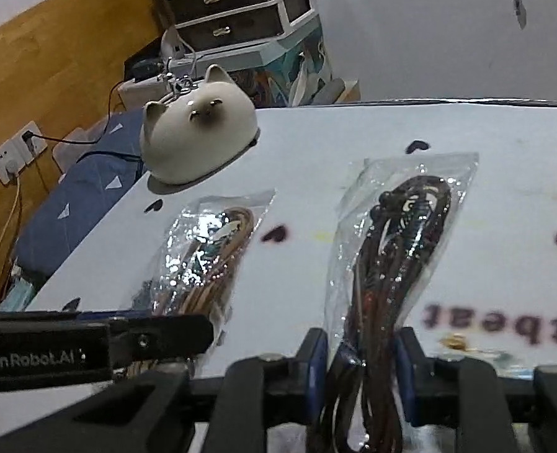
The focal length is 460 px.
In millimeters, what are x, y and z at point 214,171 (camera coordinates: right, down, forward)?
(-92, -78, 656)

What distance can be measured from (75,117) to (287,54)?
2.071 feet

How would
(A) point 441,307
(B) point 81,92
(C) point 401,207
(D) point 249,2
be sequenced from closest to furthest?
(C) point 401,207 → (A) point 441,307 → (D) point 249,2 → (B) point 81,92

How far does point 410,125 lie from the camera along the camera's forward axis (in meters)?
0.584

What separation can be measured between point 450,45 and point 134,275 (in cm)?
101.5

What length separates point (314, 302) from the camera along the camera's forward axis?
0.408 meters

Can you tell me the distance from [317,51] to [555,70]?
2.192 feet

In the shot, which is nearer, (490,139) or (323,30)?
(490,139)

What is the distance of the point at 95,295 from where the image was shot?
1.743 feet

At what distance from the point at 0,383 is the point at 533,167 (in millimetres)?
497

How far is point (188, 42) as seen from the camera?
1.222 metres

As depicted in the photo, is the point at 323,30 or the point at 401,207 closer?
the point at 401,207

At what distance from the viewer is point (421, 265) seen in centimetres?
13.9

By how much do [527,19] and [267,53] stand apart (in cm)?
66.5

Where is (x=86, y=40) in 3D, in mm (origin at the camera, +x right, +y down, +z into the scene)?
(-596, -541, 1221)

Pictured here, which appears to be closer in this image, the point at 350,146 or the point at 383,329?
the point at 383,329

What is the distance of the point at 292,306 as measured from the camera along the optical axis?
41.4 centimetres

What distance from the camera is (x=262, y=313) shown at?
420mm

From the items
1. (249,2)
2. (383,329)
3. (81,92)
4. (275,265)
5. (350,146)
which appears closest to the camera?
(383,329)

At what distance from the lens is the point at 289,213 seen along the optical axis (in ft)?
1.712

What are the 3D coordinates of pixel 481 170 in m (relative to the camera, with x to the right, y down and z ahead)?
(0.219, -0.061, 0.464)

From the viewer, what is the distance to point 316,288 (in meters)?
0.421

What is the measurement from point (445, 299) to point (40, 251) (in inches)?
34.59
